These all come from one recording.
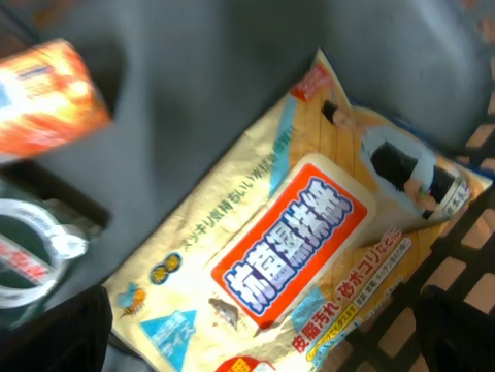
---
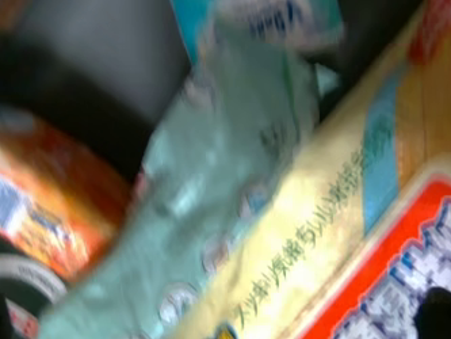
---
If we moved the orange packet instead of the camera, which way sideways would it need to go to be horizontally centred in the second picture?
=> right
